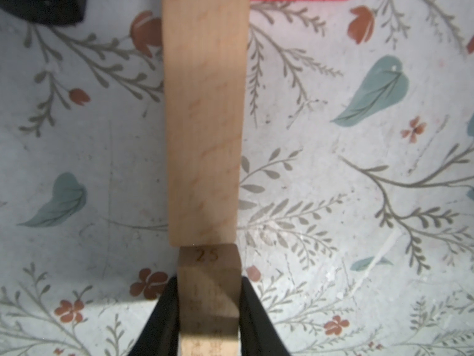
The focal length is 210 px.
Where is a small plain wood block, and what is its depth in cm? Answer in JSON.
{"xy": [205, 11], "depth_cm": 5.8}
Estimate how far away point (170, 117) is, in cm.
6.4
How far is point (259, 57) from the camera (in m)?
0.07
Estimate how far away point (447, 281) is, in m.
0.12
